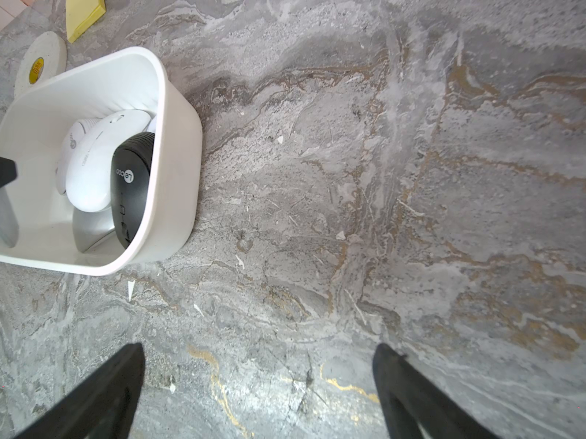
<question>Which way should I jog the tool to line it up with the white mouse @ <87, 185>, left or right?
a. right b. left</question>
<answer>b.</answer>
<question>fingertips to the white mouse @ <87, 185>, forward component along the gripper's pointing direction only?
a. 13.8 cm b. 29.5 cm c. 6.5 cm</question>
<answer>a.</answer>
